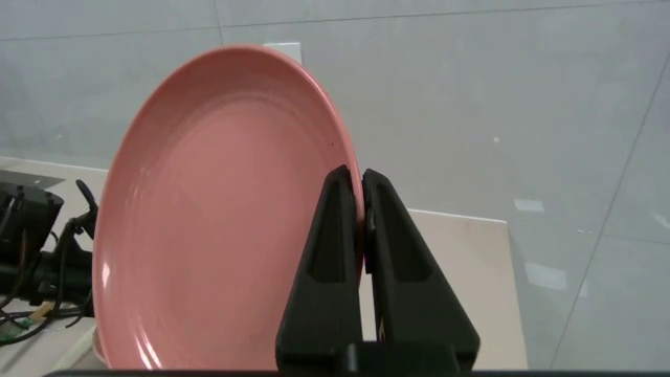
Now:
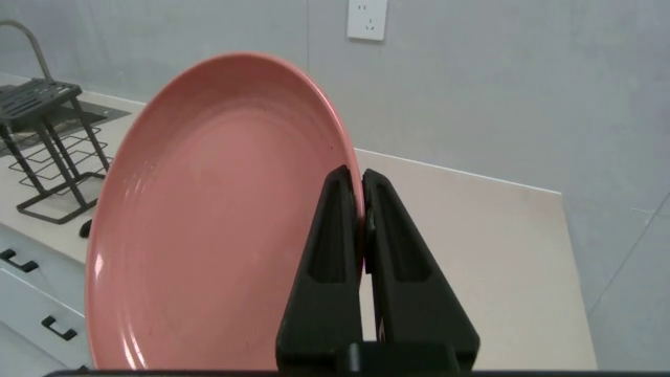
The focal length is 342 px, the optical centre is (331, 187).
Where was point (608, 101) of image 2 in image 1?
[532, 123]
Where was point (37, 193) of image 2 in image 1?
out of view
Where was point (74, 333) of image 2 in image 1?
out of view
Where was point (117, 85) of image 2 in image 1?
[53, 150]
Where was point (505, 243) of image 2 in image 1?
hidden
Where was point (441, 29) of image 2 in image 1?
[355, 68]
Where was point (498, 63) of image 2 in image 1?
[418, 96]
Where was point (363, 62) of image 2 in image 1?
hidden
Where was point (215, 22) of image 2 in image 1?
[137, 80]
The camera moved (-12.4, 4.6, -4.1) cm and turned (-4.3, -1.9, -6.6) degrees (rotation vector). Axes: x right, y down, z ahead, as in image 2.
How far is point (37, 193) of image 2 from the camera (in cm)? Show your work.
Same point in image 1: out of view, so can't triangulate
Depth ≈ 70.3 cm
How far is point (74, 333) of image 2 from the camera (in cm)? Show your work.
Same point in image 1: out of view, so can't triangulate
Depth ≈ 80.9 cm
